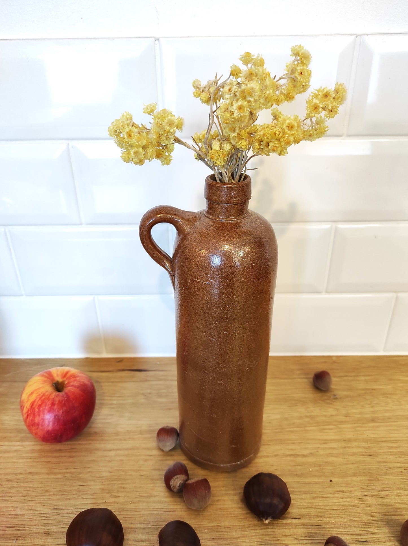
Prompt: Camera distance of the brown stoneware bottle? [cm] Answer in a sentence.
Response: The brown stoneware bottle sits 44.7 cm from the camera.

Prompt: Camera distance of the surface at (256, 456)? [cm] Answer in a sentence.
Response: The surface at (256, 456) sits 52.0 cm from the camera.

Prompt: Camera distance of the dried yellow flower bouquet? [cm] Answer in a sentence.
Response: The dried yellow flower bouquet sits 38.1 cm from the camera.

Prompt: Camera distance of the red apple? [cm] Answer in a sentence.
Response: The red apple sits 51.4 cm from the camera.

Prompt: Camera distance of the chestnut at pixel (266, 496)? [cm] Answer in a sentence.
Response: The chestnut at pixel (266, 496) sits 45.8 cm from the camera.

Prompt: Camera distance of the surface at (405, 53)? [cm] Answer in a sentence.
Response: The surface at (405, 53) sits 50.9 cm from the camera.

